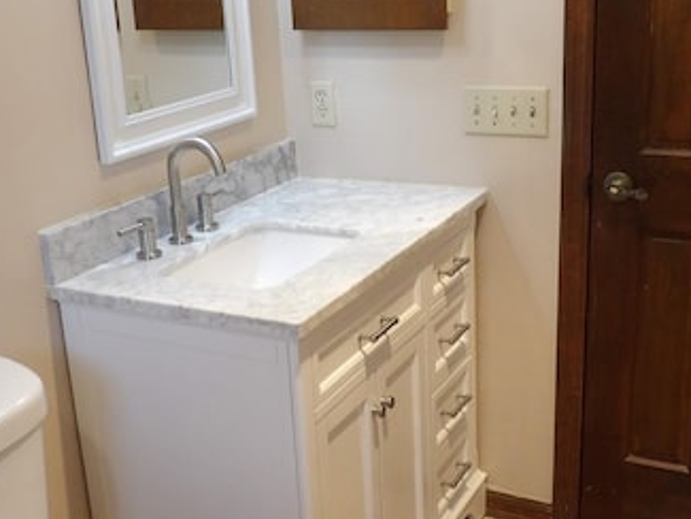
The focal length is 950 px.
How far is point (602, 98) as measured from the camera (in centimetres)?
208

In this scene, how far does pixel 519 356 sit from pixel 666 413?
14.6 inches

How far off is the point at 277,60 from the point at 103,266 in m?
0.79

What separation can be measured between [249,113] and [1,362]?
36.6 inches

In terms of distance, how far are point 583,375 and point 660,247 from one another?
0.37 m

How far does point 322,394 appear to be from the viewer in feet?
5.53

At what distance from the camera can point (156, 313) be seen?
1.68 metres

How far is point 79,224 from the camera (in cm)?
181

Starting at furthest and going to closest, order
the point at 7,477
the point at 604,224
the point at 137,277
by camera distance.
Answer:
the point at 604,224 → the point at 137,277 → the point at 7,477

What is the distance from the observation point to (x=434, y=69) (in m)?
2.24

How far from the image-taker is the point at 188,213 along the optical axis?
2102 millimetres

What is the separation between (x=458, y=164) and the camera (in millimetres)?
2287

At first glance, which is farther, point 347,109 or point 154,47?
point 347,109

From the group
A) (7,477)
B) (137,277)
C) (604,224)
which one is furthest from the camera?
(604,224)

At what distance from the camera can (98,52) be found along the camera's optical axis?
5.95 ft

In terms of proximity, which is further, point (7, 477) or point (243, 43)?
point (243, 43)

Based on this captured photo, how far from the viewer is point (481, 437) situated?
2.50 m

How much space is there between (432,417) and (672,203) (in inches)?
28.2

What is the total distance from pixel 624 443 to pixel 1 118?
1600mm

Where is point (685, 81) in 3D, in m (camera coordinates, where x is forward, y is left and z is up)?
(2.01, -0.72, 0.38)

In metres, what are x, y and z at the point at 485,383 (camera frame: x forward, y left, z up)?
(2.45, -0.36, -0.32)

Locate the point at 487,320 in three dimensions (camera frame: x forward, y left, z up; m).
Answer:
(2.39, -0.36, -0.15)
